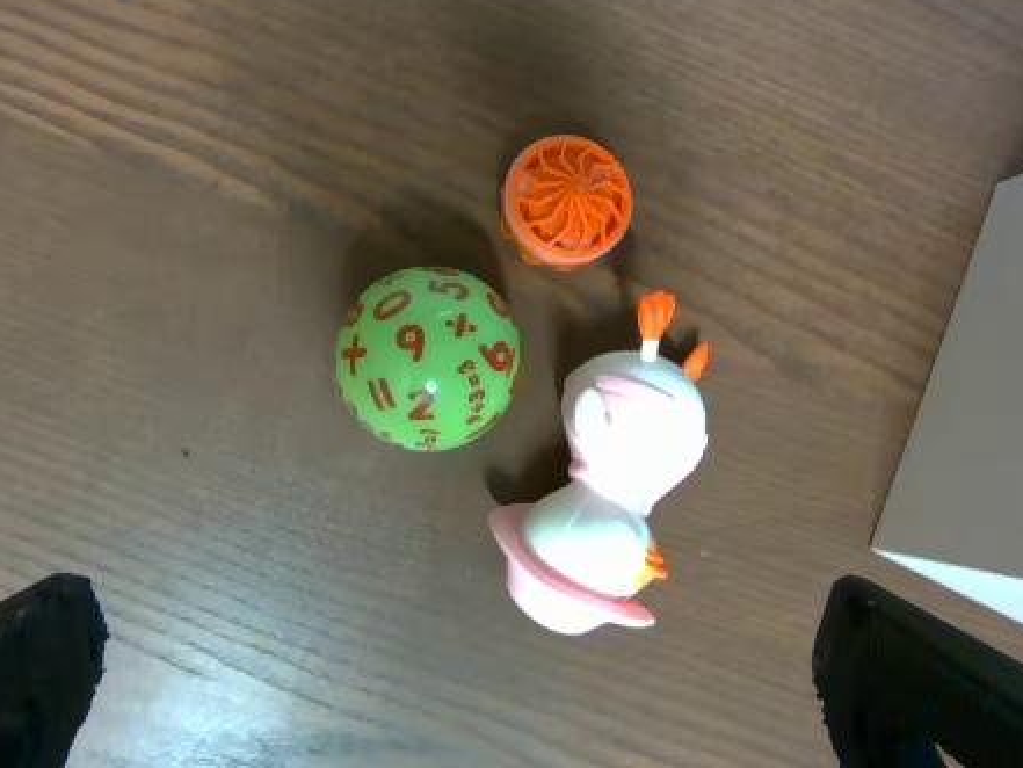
Is the breadth of the green ball-like toy at pixel x=427, y=337 smaller than 0.1 m? Answer: Yep
